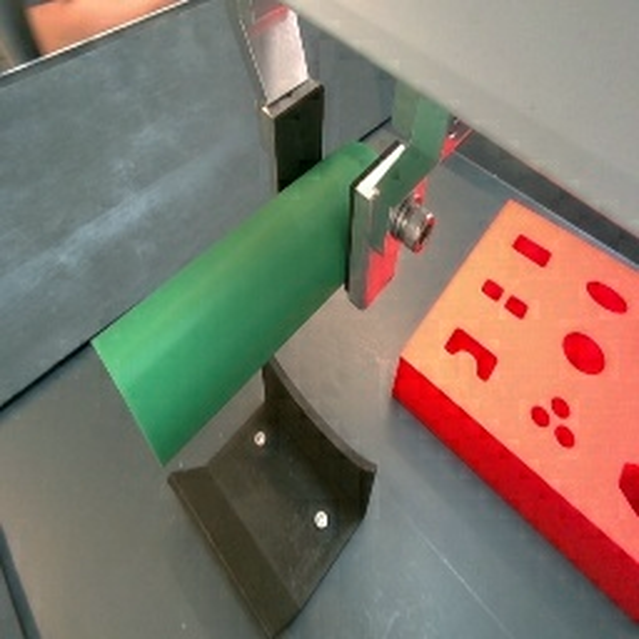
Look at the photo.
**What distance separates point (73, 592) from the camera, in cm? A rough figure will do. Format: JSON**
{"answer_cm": 29}

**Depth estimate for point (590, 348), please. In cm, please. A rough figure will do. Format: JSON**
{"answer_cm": 35}

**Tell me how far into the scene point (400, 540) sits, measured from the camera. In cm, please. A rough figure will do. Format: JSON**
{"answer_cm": 32}

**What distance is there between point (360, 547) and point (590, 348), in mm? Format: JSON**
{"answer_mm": 250}

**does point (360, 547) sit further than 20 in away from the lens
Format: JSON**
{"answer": false}

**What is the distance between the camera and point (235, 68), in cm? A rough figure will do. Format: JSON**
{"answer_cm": 50}

